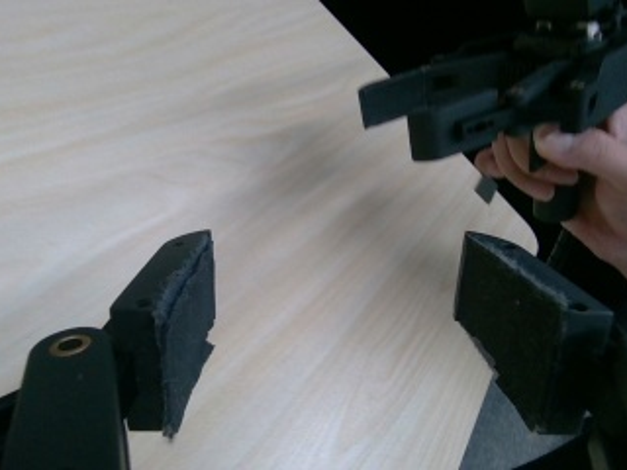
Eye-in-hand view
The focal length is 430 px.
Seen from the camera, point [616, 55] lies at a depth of 0.193 m.
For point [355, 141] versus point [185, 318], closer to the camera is point [185, 318].
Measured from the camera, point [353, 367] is 0.253 m away.
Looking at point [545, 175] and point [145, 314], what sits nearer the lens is point [145, 314].
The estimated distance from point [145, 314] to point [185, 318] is 0.013 m.
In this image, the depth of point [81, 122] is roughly 0.238 m.
